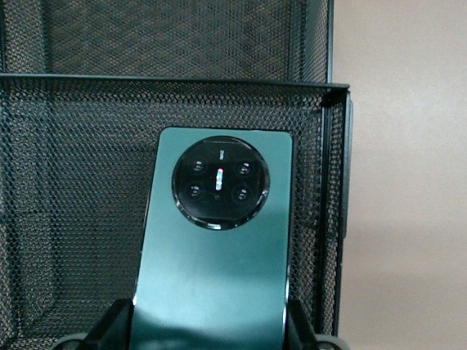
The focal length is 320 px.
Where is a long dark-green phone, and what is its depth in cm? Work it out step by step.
Position in the image: (208, 326)
Edge pixels: (141, 257), (287, 267)
Apparent size = sqrt((287 - 141)^2 + (267 - 257)^2) = 146 px
Real size: about 6.9 cm
Distance = focal length * real size / apparent size = 320 * 6.9 / 146 = 15.1 cm
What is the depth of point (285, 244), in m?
0.149
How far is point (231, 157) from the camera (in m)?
0.153
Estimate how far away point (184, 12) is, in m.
0.305
